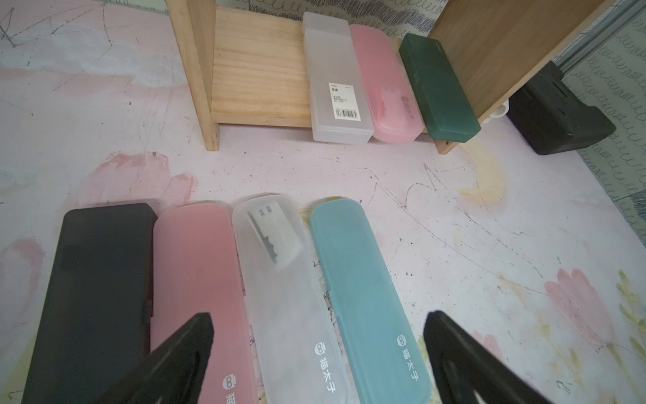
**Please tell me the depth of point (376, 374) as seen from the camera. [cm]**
22.6 centimetres

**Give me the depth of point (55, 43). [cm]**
31.9 centimetres

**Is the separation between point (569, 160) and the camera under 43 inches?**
Yep

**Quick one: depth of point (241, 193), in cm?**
29.0 centimetres

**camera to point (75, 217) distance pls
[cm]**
21.1 centimetres

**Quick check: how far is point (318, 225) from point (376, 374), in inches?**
6.1 inches

